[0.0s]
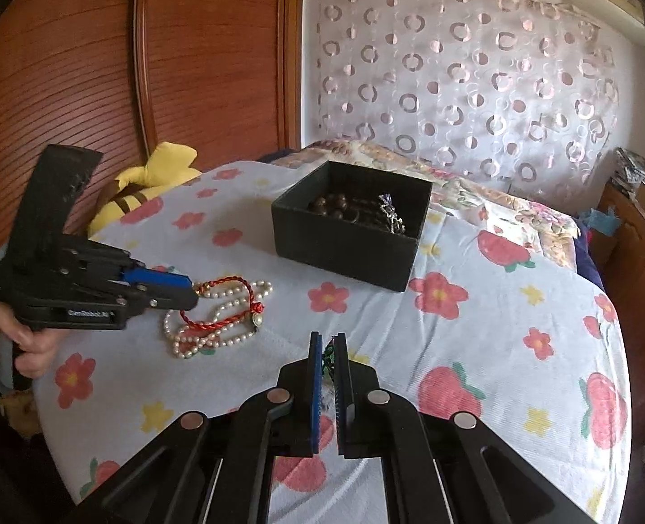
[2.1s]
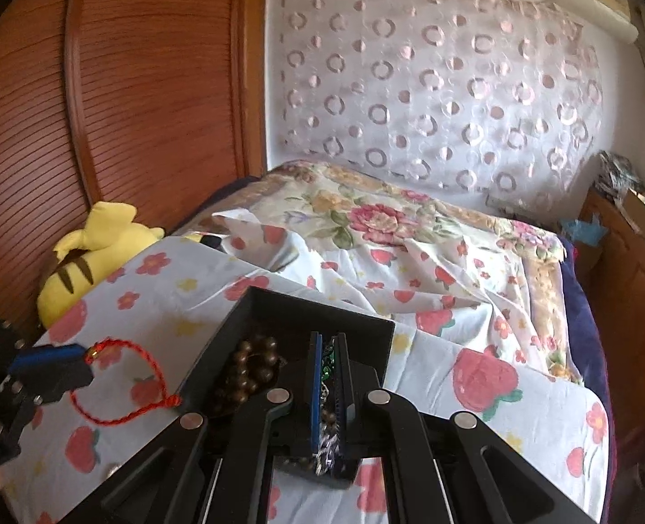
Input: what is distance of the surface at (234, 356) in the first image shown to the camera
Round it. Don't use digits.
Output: Eighteen centimetres.
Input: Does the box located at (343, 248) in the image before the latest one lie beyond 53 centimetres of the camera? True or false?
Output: False.
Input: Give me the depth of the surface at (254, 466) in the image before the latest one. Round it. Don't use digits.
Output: Five centimetres.
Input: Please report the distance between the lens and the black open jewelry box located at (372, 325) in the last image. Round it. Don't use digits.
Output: Twenty-one centimetres.
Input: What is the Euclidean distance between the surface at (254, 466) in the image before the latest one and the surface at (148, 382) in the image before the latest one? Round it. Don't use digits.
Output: Sixteen centimetres.
